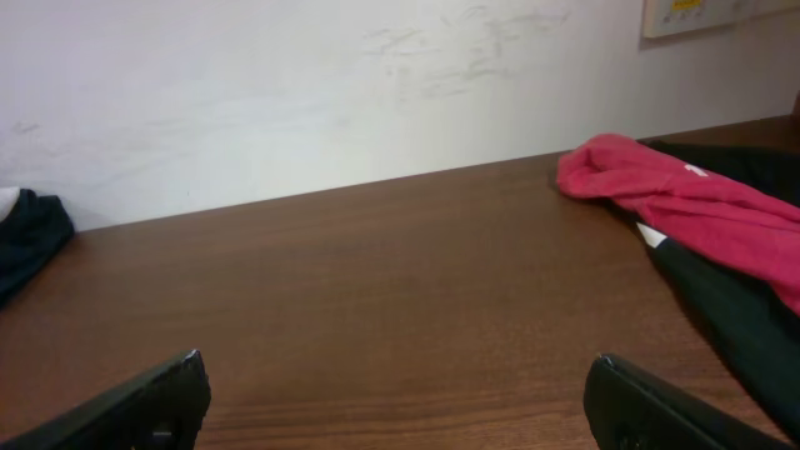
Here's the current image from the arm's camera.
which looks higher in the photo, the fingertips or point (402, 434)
In the photo, the fingertips appear higher than point (402, 434).

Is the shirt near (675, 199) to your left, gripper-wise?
no

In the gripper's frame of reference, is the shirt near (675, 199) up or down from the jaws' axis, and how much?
Shift 2.6 in down.

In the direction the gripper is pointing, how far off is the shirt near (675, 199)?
It's 11.2 in.

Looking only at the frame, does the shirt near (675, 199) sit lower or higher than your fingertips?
The shirt near (675, 199) is higher in the frame.

